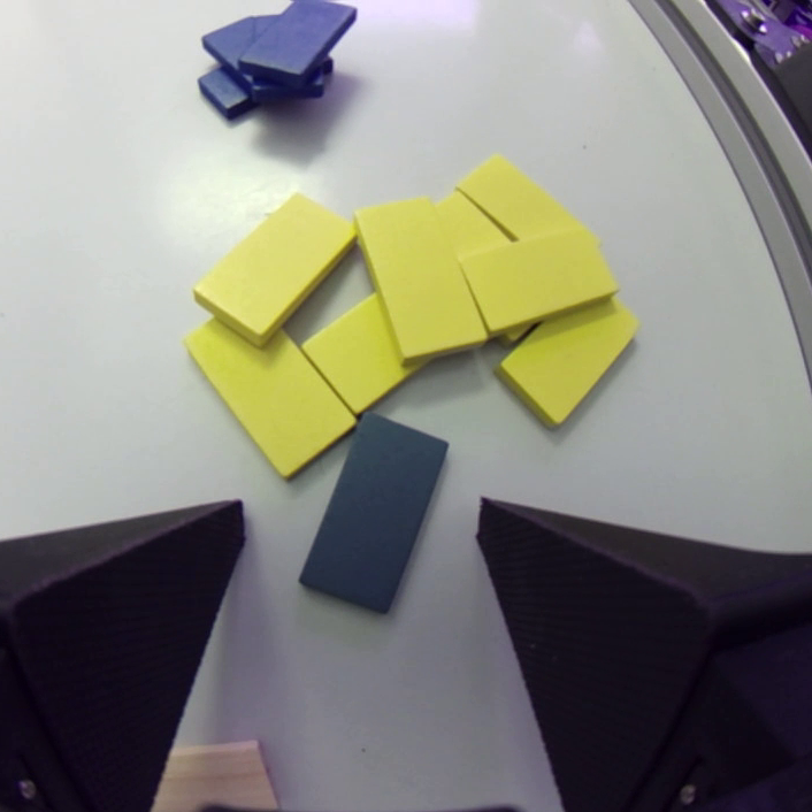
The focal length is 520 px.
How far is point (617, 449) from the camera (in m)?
0.125
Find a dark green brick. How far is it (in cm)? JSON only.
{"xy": [375, 512], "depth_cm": 11.4}
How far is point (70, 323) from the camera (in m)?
0.126
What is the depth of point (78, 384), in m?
0.122
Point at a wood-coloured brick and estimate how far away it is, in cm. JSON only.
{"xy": [215, 780], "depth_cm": 9.2}
